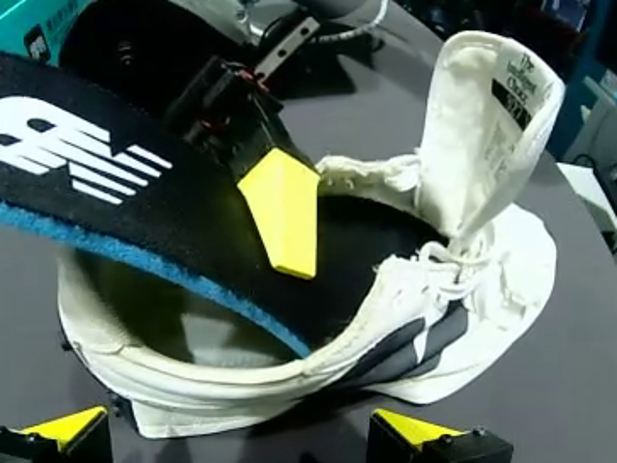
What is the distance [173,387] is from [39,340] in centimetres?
14.5

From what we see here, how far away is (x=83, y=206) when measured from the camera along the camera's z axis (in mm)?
62

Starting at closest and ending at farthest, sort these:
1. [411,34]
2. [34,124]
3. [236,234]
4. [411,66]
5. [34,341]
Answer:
[34,124], [236,234], [34,341], [411,66], [411,34]

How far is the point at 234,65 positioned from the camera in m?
0.150

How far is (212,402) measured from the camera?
0.380ft

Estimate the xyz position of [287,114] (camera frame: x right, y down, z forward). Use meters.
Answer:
(-0.018, -0.113, 0.334)

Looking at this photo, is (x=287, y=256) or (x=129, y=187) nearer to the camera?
(x=129, y=187)

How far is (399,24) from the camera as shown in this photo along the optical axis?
1.879 feet

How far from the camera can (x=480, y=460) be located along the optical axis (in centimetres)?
6.6

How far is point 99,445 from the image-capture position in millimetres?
71

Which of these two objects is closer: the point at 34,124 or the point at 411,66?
the point at 34,124

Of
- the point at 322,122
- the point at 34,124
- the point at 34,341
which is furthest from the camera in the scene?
the point at 322,122

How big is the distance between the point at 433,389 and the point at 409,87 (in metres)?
0.349

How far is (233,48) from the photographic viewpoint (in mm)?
158

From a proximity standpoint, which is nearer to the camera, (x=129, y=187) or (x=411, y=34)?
(x=129, y=187)

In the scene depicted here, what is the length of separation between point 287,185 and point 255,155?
17mm

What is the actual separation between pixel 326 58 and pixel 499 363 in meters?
0.391

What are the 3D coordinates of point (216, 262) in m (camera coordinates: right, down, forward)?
(-0.024, 0.008, 0.090)

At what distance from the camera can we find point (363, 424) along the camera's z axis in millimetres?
172

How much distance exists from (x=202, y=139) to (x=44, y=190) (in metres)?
0.109

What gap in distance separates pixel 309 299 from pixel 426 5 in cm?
278.8

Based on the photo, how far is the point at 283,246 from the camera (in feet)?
0.365

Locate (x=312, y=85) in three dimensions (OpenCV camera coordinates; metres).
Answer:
(0.009, -0.162, 0.375)
